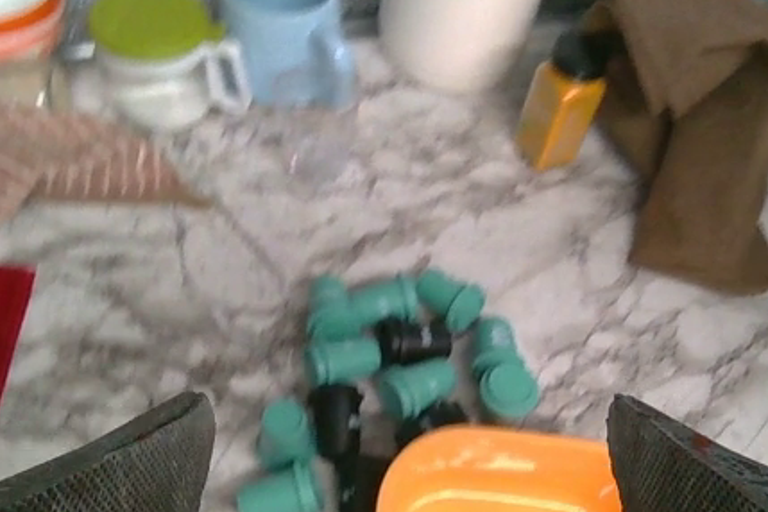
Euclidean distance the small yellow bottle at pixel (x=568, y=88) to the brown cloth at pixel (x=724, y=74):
10.8 centimeters
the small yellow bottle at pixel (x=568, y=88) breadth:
5.2 centimeters
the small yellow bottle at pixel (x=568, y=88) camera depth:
51.5 centimeters
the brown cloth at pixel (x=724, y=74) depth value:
49.0 centimeters
